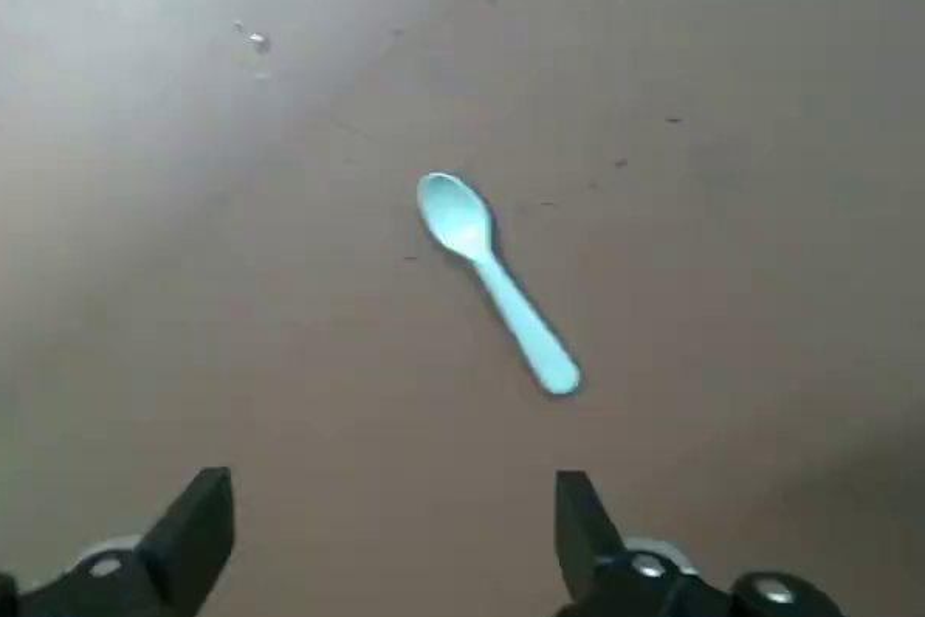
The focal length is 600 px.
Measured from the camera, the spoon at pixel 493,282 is 35.9 cm away.
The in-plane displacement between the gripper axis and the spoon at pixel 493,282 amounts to 4.5 cm to the right and 2.4 cm up.
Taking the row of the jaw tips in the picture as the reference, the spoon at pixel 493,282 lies above it.
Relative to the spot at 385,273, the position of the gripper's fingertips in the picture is lower.
